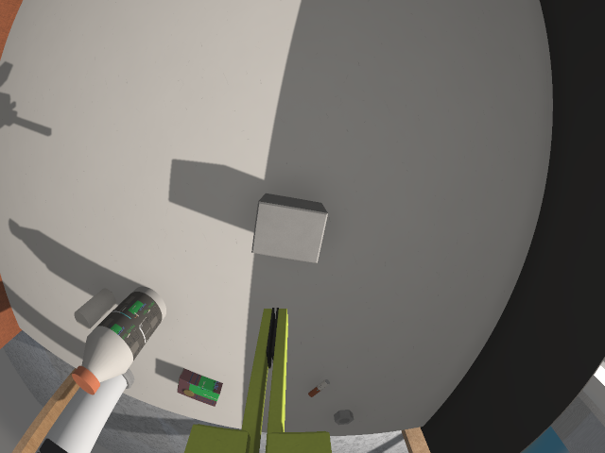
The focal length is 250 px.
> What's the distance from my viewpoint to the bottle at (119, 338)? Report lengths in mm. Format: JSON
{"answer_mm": 191}
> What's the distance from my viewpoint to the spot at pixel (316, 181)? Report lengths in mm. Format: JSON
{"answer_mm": 255}
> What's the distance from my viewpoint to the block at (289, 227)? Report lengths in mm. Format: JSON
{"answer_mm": 210}
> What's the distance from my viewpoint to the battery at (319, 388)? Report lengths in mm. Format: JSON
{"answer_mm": 330}
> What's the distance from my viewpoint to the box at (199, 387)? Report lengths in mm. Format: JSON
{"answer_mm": 307}
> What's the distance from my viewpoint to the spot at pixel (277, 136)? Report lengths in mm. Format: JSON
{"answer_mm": 241}
